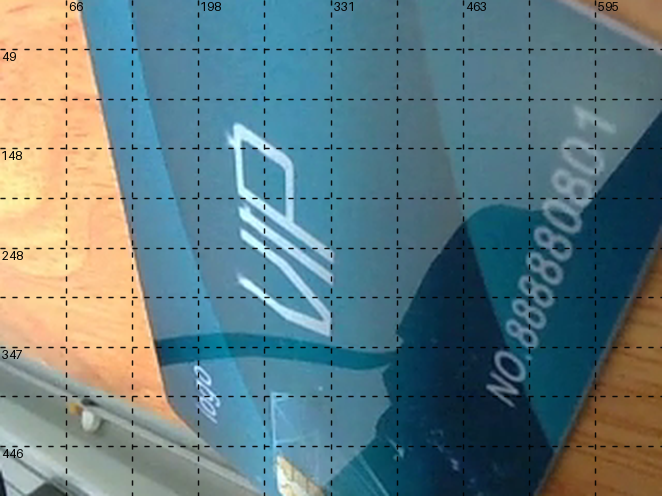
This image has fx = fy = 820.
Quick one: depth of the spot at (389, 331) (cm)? roughly 6.6 cm
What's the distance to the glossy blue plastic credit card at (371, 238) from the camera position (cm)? roughly 6.1 cm
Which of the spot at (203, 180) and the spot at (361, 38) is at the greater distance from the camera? the spot at (203, 180)
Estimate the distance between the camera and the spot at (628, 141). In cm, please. roughly 4.0 cm
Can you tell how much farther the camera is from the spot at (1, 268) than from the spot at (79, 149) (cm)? roughly 5.3 cm
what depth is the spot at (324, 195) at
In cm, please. roughly 6.3 cm
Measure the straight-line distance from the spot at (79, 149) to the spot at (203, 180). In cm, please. roughly 2.5 cm
